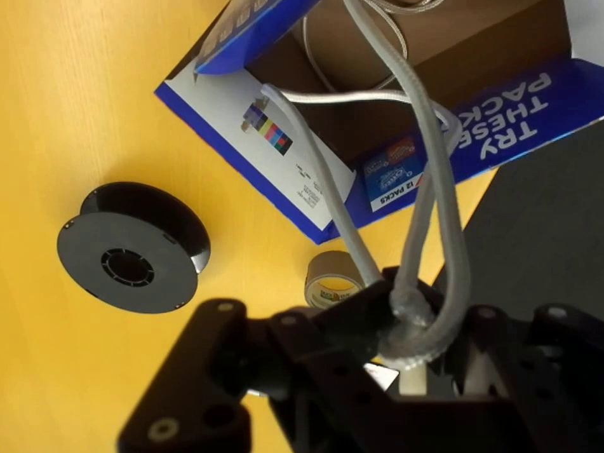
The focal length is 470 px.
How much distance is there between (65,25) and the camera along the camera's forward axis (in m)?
0.515

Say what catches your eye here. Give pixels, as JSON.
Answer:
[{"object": "strings", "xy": [437, 159]}, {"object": "box", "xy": [520, 119]}]

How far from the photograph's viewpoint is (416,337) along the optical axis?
12.8cm

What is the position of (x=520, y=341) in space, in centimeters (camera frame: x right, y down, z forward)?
(5.3, 2.8, 11.2)

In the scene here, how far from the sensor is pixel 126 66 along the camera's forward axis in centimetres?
53.6

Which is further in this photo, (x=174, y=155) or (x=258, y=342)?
(x=174, y=155)

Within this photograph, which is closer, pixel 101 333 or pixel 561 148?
pixel 101 333

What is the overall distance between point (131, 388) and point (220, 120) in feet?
2.849

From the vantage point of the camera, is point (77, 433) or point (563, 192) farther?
point (563, 192)

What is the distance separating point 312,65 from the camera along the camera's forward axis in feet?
1.604

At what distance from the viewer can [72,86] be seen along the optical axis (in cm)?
56.2

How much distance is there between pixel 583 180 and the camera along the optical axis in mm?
1603

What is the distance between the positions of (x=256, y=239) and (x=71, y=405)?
0.757 metres

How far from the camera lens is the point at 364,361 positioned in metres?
0.098

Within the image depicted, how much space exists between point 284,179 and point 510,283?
72.79 inches

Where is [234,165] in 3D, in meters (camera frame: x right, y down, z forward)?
(-0.048, -0.043, 0.331)

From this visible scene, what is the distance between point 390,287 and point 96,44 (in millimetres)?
508

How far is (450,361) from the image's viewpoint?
0.416ft
